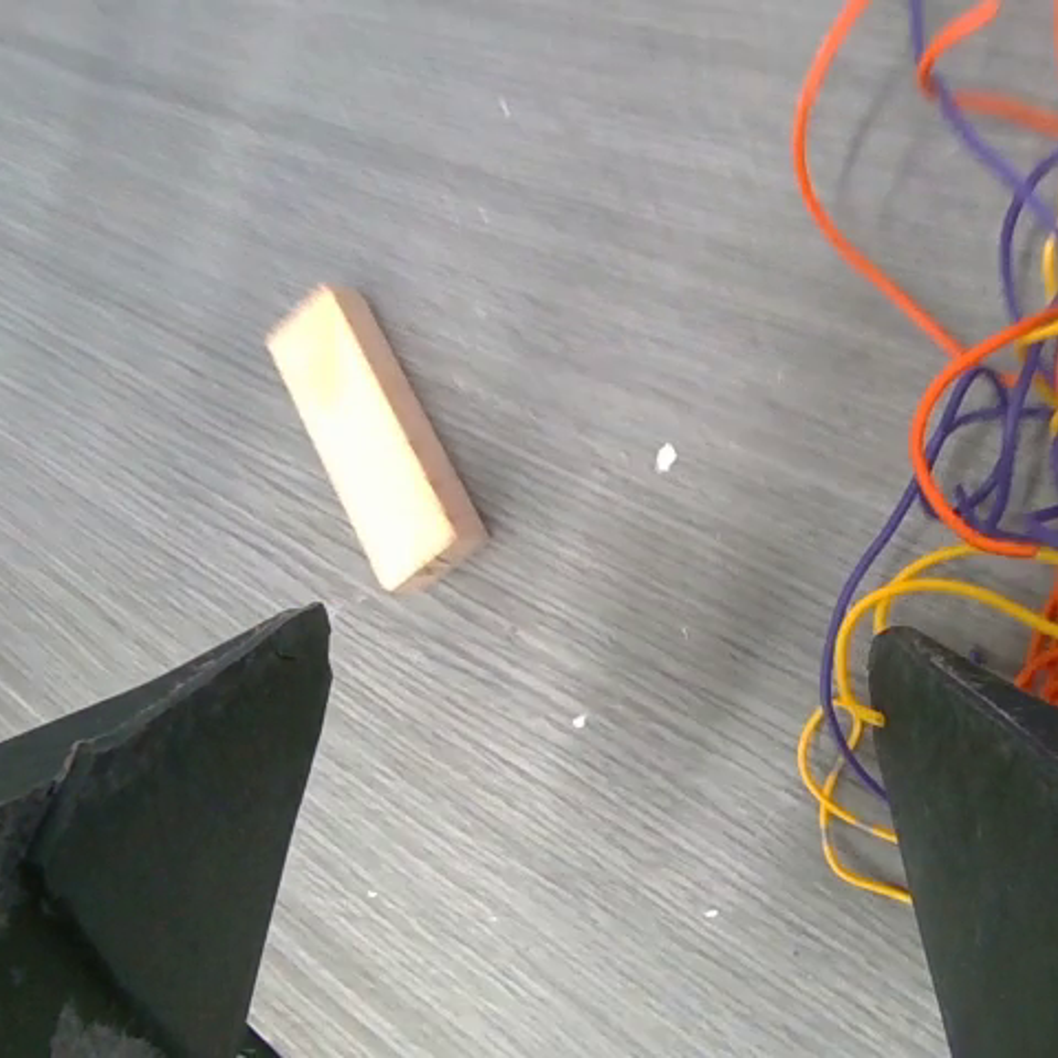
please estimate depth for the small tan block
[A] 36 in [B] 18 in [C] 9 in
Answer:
[C] 9 in
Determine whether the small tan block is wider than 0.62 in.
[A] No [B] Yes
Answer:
[B] Yes
